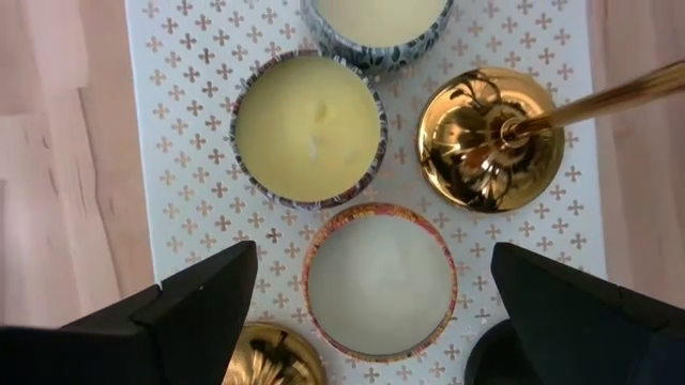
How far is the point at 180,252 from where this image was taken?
6.59 inches

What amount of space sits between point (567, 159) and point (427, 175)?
0.222ft

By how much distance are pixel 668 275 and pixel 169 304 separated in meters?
0.40

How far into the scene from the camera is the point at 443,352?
6.56 inches

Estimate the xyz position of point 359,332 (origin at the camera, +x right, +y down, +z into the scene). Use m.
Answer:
(0.006, 0.055, 0.141)

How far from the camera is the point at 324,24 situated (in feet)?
0.42

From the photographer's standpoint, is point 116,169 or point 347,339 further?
point 116,169

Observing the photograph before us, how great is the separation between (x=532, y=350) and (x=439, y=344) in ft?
0.28

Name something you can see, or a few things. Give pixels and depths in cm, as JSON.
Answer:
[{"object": "white shelf", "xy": [193, 160], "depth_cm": 16.6}, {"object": "brass candle stick holder", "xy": [491, 139], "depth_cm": 14.6}]

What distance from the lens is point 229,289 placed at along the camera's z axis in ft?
0.28

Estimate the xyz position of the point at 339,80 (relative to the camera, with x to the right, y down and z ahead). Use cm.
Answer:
(-0.2, -4.4, 13.3)

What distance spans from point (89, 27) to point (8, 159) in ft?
0.47

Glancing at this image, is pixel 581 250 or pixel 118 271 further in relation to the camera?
pixel 118 271

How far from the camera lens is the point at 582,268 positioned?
0.16 metres

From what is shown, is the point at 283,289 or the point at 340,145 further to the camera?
the point at 283,289

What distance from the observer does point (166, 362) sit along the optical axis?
0.06 metres

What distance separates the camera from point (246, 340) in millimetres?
160

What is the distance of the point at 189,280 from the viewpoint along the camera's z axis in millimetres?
76
